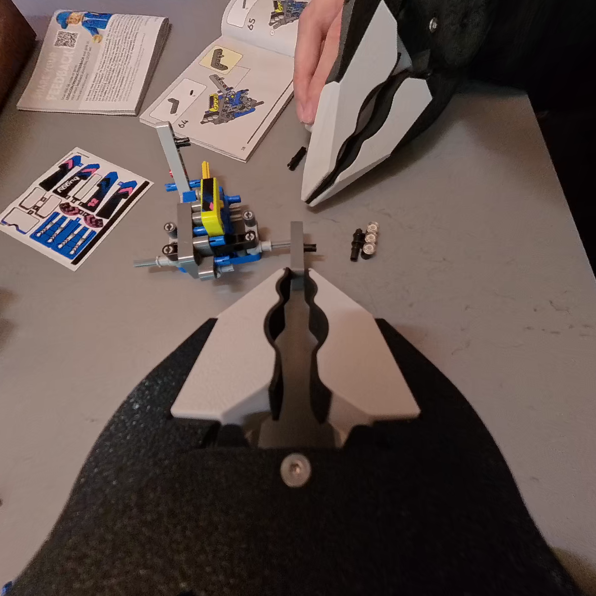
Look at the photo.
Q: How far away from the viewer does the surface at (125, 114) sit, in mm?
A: 216
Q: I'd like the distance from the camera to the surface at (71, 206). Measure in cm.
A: 18.4
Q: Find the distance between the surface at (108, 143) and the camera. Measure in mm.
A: 206
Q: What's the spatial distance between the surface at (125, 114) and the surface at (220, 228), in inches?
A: 7.1
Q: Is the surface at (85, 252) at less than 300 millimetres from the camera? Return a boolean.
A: true
